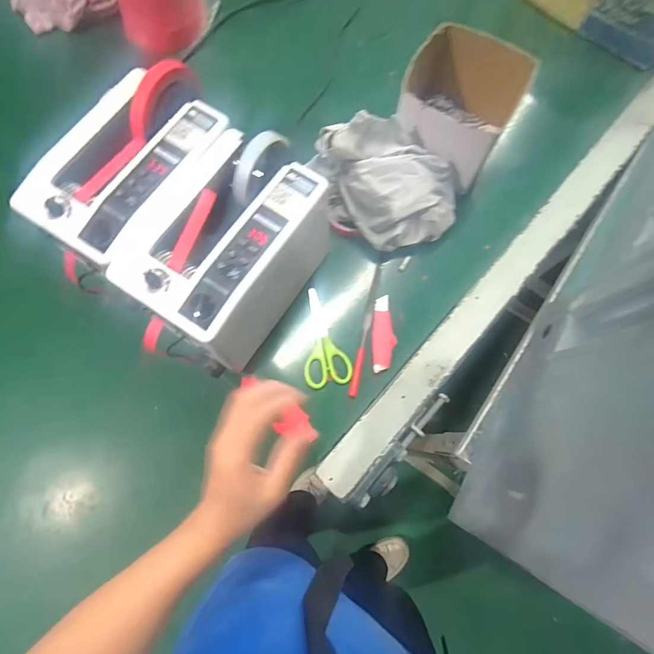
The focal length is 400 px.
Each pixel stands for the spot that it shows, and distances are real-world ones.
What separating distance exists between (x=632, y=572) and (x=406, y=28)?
757 mm

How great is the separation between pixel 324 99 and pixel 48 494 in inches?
51.88

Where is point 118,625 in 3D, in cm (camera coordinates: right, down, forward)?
(-13.4, 19.2, 25.9)

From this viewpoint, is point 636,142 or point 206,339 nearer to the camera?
point 206,339

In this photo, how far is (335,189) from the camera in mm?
539

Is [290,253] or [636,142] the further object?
[636,142]

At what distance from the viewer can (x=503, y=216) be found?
58.2 centimetres

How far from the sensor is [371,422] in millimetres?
487

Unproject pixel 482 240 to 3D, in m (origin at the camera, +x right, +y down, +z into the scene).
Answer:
(0.218, -0.122, 0.563)

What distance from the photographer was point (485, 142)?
492mm

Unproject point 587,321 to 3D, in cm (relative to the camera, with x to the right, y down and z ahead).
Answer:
(26.7, -0.5, 41.2)

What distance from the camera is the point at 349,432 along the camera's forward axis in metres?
0.48

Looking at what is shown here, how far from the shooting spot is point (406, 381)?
497mm

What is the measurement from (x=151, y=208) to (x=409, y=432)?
15.21 inches

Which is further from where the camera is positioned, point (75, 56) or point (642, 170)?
point (75, 56)

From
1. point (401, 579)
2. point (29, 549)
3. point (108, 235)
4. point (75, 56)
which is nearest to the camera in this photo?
point (108, 235)

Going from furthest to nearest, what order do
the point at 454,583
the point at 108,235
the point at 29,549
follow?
the point at 29,549 → the point at 454,583 → the point at 108,235

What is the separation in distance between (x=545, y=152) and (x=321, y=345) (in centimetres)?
52.8

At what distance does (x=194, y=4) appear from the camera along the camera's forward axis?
2.116ft

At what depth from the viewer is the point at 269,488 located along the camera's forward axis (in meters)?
0.29

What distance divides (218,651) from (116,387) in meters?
1.15

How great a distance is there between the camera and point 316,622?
0.35 meters

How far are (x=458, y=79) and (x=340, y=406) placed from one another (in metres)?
0.48
